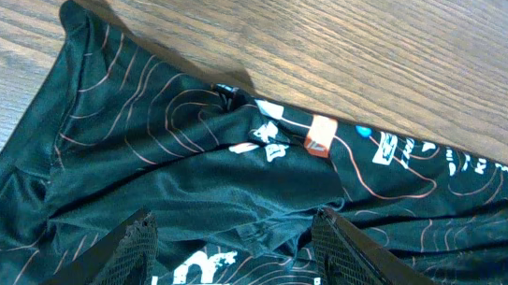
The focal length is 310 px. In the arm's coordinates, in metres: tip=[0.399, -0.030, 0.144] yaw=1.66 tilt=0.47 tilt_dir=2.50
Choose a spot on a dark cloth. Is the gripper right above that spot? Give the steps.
Dark cloth: at (136, 138)
Where the gripper would land: (177, 145)
Error right in the picture ≈ -0.027 m
Error up in the picture ≈ 0.004 m
Picture right, in the arm's axes = (cos(yaw), sin(yaw)) = (cos(1.66), sin(1.66)) = (-0.089, 0.996)
Picture up, in the arm's axes = (-sin(yaw), cos(yaw)) = (-0.996, -0.089)
Move = error right × picture right + error up × picture up = -0.027 × (-0.089, 0.996) + 0.004 × (-0.996, -0.089) = (-0.002, -0.027) m
Goal = tip + move = (0.399, -0.030) + (-0.002, -0.027) = (0.397, -0.057) m
Distance to move = √((-0.002)² + (-0.027)²) = 0.027 m
Lined up (within 0.02 m)? 0.027 ≥ 0.02, so no
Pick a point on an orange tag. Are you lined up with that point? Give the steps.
Orange tag: at (323, 129)
Where the gripper would land: (177, 145)
Error right in the picture ≈ 0.136 m
Error up in the picture ≈ 0.003 m
Picture right, in the arm's axes = (cos(yaw), sin(yaw)) = (cos(1.66), sin(1.66)) = (-0.089, 0.996)
Picture up, in the arm's axes = (-sin(yaw), cos(yaw)) = (-0.996, -0.089)
Move = error right × picture right + error up × picture up = 0.136 × (-0.089, 0.996) + 0.003 × (-0.996, -0.089) = (-0.015, 0.135) m
Goal = tip + move = (0.399, -0.030) + (-0.015, 0.135) = (0.384, 0.105) m
Distance to move = √((-0.015)² + 0.135²) = 0.136 m
Lined up (within 0.02 m)? 0.136 ≥ 0.02, so no
